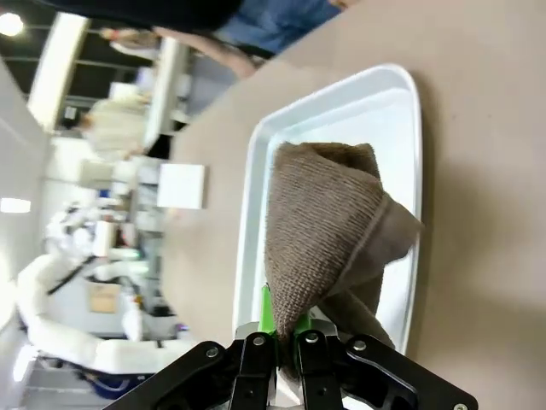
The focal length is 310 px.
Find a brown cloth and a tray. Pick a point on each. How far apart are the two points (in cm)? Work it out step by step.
Brown cloth: pixel (336, 228), depth ≈ 10.4 cm
Tray: pixel (372, 107), depth ≈ 29.4 cm
Difference across the image ≈ 13.7 cm
Depth difference = 29.4 - 10.4 = 19.0 cm
Total distance = sqrt(difference across the image^2 + depth difference^2) = sqrt(13.7^2 + 19.0^2) = 23.4 cm
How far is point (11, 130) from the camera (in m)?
2.835
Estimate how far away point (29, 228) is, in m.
4.044
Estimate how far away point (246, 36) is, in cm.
60.0
